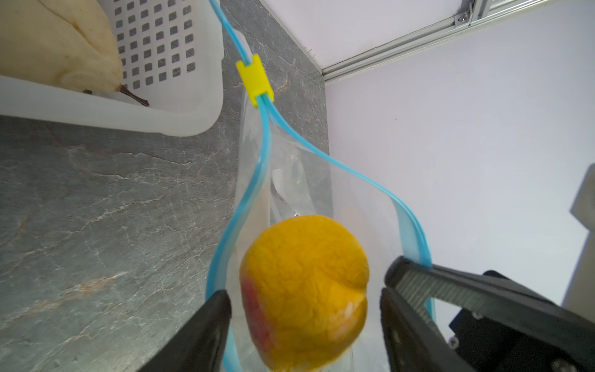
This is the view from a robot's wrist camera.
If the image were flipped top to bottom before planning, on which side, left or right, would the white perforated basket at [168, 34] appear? Left
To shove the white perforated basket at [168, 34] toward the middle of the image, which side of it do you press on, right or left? Left
